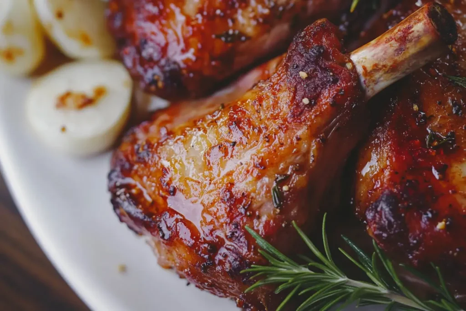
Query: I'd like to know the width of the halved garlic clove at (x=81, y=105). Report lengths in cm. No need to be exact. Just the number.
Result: 3
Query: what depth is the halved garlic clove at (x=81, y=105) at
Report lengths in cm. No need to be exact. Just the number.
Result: 19
